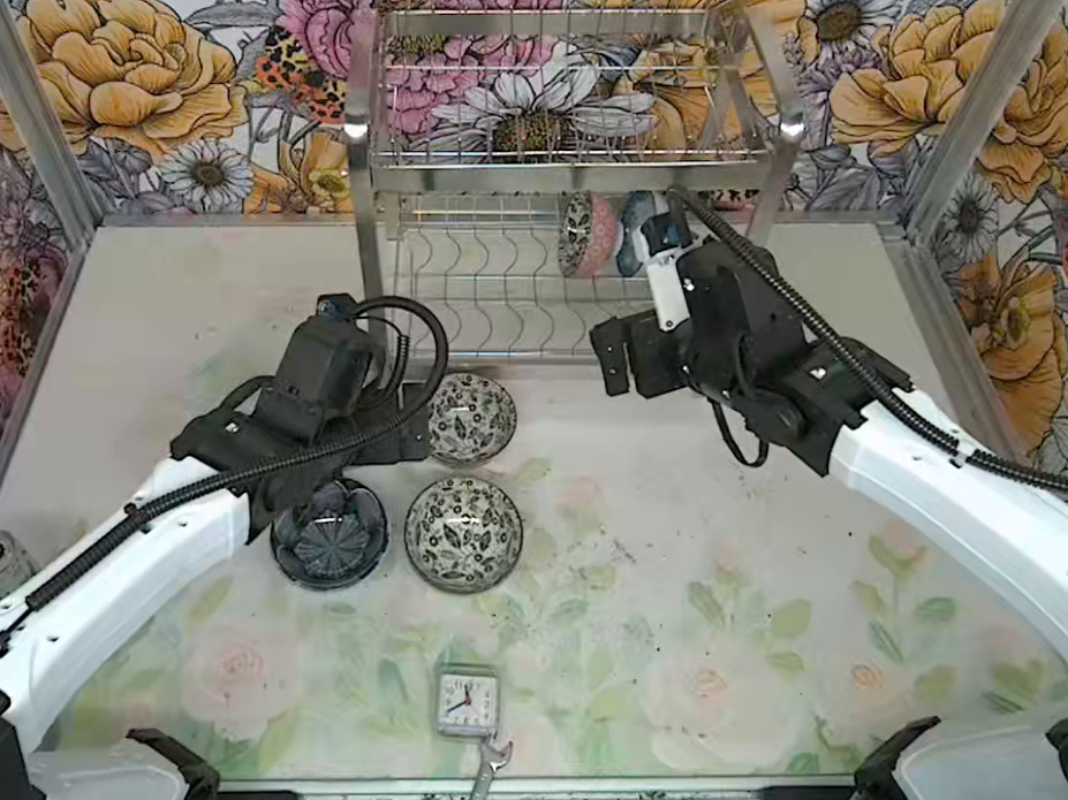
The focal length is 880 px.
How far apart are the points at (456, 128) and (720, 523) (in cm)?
58.6
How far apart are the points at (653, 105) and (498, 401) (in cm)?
44.3
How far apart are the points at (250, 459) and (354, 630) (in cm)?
37.8
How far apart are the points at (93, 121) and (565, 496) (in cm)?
76.0
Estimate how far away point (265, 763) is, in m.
0.793
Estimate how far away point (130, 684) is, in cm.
82.7
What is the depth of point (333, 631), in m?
0.869
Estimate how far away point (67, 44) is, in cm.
104.2
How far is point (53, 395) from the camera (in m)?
1.040
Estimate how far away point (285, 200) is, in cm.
124.3
